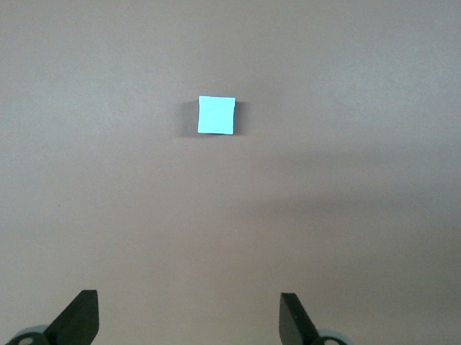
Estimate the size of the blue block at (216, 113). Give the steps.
Physical size ≈ 6.3 cm
Endpoints: (215, 133), (217, 97)
Size in pixels = √((217 - 215)² + (133 - 97)²) = 36 px
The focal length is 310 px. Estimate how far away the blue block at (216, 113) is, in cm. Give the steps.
Depth = focal length · physical size / size in pixels = 310 · 6.3 / 36 = 54.2 cm
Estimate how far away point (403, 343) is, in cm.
64.7
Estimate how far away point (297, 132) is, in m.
0.57
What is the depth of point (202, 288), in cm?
63.5
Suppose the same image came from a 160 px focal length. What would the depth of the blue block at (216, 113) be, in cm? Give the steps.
Depth = focal length · physical size / size in pixels = 160 · 6.3 / 36 = 28.0 cm
